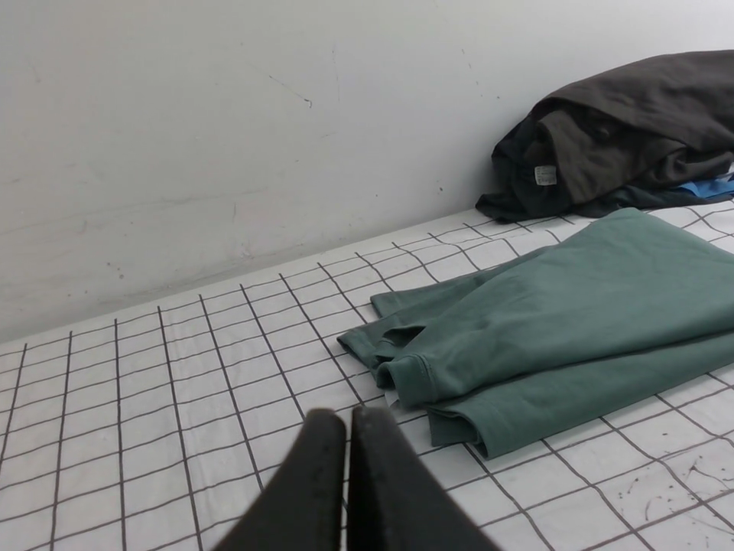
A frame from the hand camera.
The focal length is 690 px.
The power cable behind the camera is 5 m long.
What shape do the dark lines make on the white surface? Squares or rectangles in a grid
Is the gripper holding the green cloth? No, it isn't.
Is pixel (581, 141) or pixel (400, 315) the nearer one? Pixel (400, 315).
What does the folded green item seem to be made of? Fabric
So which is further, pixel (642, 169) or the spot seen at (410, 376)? Pixel (642, 169).
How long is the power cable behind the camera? 5 m
